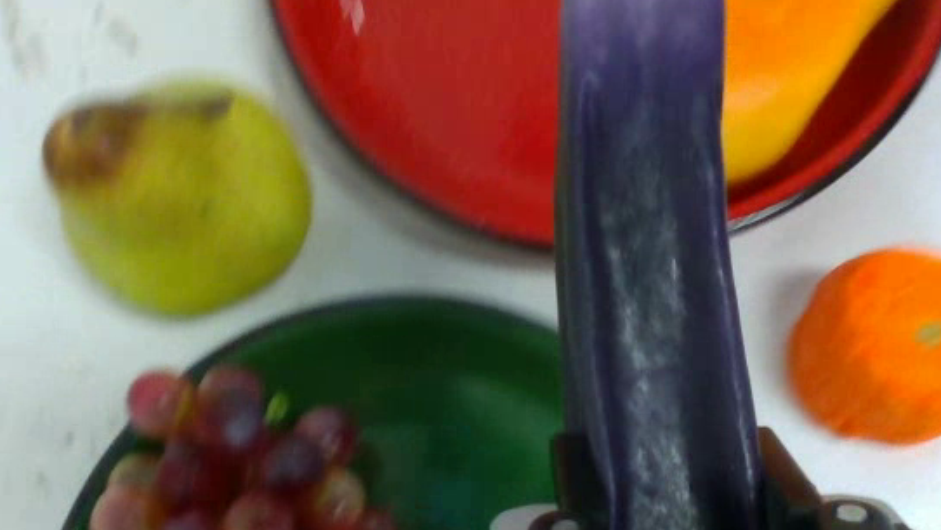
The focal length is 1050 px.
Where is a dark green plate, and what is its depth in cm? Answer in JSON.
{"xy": [450, 383], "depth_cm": 37.0}
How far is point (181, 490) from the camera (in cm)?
32.8
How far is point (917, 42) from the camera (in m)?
0.349
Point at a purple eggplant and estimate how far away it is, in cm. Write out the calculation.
Pixel: (658, 397)
Opposite edges: (559, 312), (734, 295)
Size in pixels = sqrt((734 - 559)^2 + (312 - 295)^2) = 176 px
Actual size: about 3.1 cm
Depth = focal length * actual size / size in pixels = 1050 * 3.1 / 176 = 18.5 cm
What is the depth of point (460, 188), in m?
0.382
